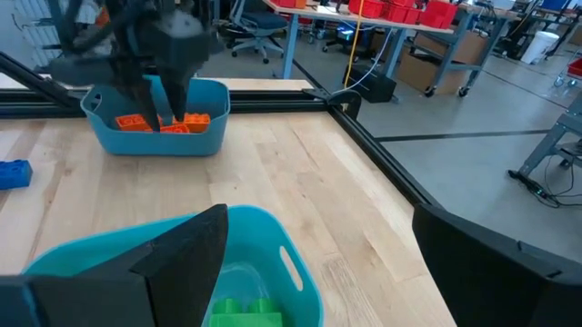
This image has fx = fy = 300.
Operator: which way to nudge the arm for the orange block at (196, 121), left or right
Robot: Left.
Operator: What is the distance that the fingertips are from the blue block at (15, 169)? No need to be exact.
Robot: Roughly 0.44 metres.
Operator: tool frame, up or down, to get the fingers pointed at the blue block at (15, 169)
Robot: Down.
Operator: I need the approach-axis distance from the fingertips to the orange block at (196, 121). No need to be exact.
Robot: Roughly 0.38 metres.
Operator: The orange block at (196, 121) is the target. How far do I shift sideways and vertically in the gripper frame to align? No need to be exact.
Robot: 0.17 metres to the left; 0.05 metres down.
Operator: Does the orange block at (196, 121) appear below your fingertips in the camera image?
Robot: No.
